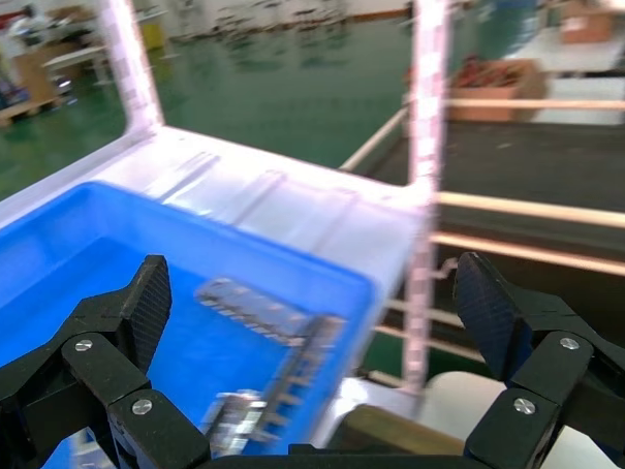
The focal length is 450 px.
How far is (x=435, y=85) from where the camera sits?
0.499 m

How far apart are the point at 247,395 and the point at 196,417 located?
0.144ft

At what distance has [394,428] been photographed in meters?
0.623

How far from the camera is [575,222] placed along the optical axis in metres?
0.993

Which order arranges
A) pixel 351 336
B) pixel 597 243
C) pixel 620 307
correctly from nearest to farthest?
1. pixel 351 336
2. pixel 597 243
3. pixel 620 307

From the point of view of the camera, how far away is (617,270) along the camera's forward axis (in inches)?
37.47

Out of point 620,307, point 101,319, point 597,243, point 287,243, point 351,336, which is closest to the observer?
point 101,319

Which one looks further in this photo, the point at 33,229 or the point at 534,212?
the point at 534,212

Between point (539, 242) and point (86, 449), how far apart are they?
96.8 cm

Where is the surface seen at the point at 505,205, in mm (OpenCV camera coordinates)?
(423, -64, 1016)

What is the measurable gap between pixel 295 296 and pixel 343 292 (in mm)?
53

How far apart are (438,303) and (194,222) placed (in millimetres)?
1107

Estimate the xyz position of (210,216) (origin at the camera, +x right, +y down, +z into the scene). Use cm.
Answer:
(-13.5, -2.4, 58.8)

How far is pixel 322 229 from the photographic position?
0.572 m

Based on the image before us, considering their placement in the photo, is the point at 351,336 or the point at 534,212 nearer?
the point at 351,336

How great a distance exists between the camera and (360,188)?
63.3cm

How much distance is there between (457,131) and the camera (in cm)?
155.3

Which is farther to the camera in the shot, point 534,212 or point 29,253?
point 534,212

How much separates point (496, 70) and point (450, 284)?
83.9cm

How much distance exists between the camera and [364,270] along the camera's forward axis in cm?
50.5

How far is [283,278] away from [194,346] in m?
0.105

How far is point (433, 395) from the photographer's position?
707 mm

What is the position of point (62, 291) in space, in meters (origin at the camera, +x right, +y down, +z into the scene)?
(-0.264, 0.061, 0.456)
